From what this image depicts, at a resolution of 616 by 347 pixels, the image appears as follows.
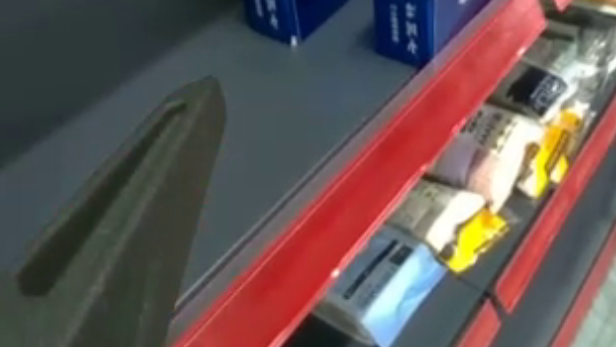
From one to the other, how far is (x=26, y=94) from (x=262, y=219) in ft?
0.638

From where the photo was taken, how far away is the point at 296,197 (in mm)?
313

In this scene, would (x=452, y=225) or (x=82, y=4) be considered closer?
(x=82, y=4)

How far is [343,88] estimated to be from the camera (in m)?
0.362

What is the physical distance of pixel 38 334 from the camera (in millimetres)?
83

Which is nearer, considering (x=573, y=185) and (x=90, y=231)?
(x=90, y=231)

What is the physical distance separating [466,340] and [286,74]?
1.496 ft

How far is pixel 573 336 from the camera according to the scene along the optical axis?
3.677ft

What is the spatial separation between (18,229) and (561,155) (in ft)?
2.226

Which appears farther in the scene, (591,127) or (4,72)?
(591,127)

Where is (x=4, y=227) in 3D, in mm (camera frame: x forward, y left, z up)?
(342, 138, -24)

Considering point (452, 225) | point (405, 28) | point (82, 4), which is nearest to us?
point (405, 28)

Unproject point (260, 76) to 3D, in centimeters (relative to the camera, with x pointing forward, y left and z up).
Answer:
(38.2, 2.5, 5.5)

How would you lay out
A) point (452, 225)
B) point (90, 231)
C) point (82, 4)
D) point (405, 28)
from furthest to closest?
1. point (452, 225)
2. point (82, 4)
3. point (405, 28)
4. point (90, 231)

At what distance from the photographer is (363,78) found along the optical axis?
36.6 cm

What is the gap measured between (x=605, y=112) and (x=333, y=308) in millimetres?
497

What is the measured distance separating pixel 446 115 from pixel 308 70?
8.4cm

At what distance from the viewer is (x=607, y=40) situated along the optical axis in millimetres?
939

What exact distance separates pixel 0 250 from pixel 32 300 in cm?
26.4

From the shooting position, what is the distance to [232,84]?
1.252ft

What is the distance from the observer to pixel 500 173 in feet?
2.593

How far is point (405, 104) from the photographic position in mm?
349

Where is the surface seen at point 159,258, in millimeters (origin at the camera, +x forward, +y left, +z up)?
(108, 22, -13)
